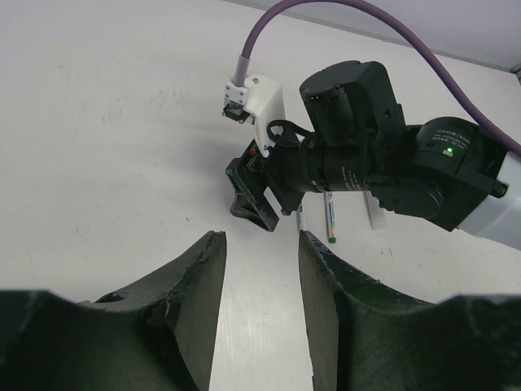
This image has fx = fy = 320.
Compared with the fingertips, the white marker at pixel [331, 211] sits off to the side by 4.2 inches to the right.
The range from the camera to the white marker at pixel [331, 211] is 19.4 inches.
